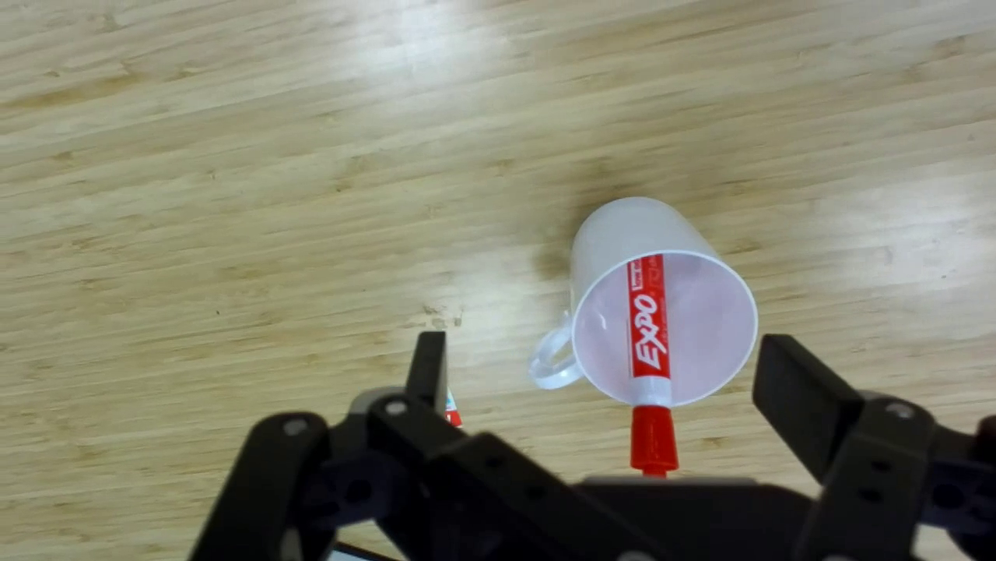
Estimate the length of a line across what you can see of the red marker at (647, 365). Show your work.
Physical span: about 1.6 cm
Edge pixels: (631, 366), (669, 365)
Apparent span = sqrt((669 - 631)^2 + (366 - 365)^2) = 38 px
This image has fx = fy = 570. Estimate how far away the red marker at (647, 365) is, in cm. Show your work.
Distance = focal length * physical span / apparent span = 570 * 1.6 / 38 = 24.0 cm
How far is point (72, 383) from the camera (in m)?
0.38
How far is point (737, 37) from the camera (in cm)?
25.8
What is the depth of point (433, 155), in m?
0.29
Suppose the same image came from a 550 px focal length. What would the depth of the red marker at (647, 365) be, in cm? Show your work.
Distance = focal length * physical span / apparent span = 550 * 1.6 / 38 = 23.2 cm
